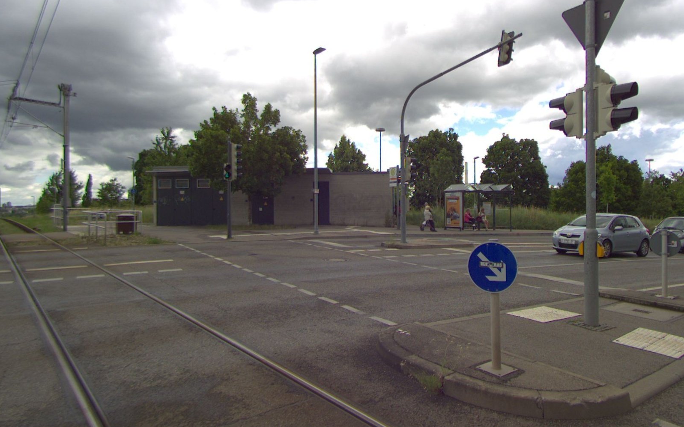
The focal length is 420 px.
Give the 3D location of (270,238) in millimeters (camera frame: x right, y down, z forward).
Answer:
(-2924, 1003, 17431)

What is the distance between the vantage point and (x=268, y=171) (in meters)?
23.2

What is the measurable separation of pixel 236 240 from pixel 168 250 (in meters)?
3.43

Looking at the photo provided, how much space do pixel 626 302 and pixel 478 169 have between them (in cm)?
3995

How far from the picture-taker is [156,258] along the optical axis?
12.5m

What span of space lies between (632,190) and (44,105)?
53854 millimetres

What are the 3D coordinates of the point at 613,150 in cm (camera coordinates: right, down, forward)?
(3112, -691, 4705)

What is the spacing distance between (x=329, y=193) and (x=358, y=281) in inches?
749

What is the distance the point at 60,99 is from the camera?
26.4 meters

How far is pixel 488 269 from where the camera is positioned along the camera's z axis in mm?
3499

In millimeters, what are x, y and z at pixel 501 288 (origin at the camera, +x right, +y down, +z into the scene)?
(1323, 601, 3469)

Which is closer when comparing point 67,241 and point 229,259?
point 229,259

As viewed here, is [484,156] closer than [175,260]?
No

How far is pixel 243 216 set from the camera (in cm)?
2848

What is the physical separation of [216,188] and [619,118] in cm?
2250

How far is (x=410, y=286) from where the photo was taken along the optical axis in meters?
8.20

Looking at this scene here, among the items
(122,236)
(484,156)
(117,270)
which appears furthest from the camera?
(484,156)

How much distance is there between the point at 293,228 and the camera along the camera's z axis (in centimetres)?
2288

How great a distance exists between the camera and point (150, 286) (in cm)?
860

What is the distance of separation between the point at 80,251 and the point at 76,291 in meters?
7.00

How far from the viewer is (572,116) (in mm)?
5288

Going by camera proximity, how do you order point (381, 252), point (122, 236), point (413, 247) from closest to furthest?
point (381, 252)
point (413, 247)
point (122, 236)

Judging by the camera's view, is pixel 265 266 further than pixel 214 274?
Yes
